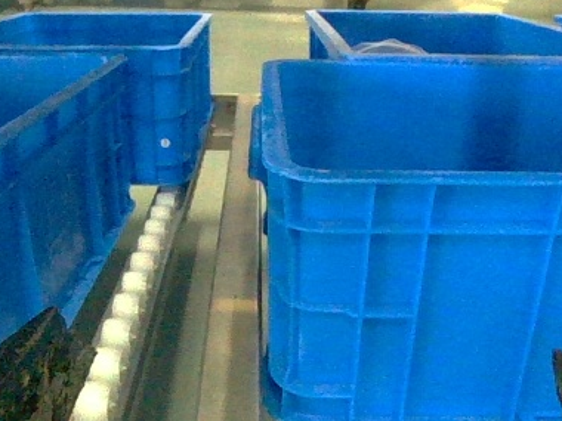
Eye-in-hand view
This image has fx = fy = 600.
I want to know how far the box near [485, 262] is from the camera. Use cm. If it isn't there, say "missing".
=> 28.7
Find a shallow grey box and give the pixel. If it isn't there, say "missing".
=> missing
Estimate the distance from the camera to the spot at pixel [201, 19]. Use cm.
=> 85.7
